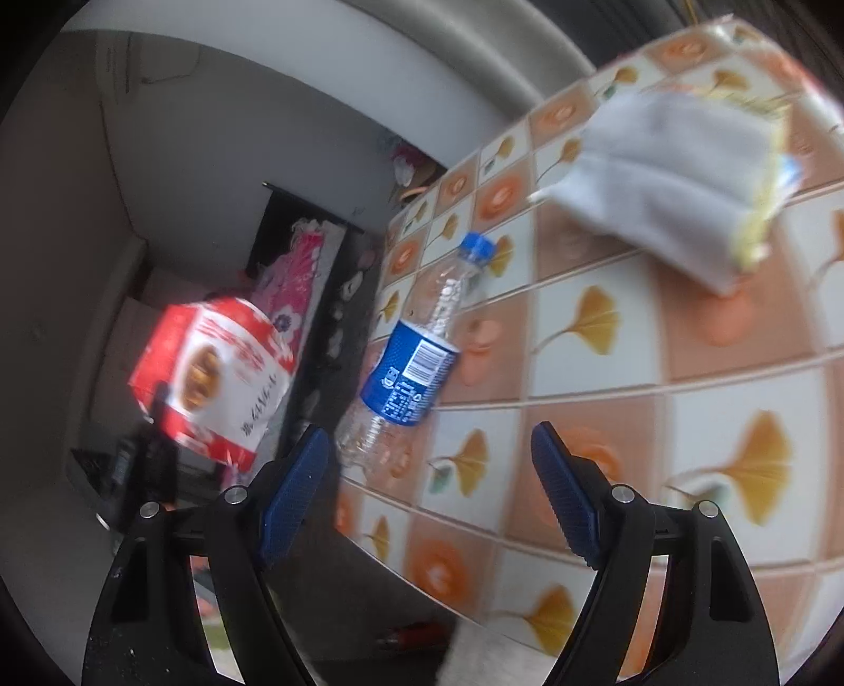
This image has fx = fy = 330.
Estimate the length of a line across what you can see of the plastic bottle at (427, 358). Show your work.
True size ≈ 5.4 cm
Opposite edges: (390, 338), (449, 370)
Size in pixels = √((449 − 390)² + (370 − 338)²) = 67 px
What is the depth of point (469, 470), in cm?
20.6
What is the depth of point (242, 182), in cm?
162.1
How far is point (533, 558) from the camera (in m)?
0.140
